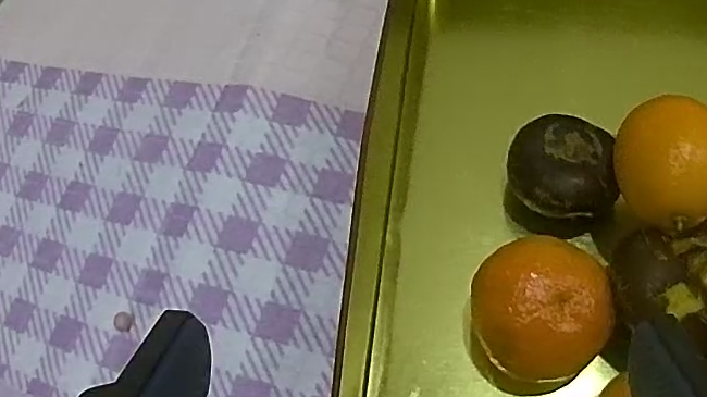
Q1. Which lateral direction should the orange at (536,300) be displaced in so that it is horizontally centred in the frame, the camera remaining stationary?
A1. left

Q2. The orange at (536,300) wider than 0.06 metres?
A2. no

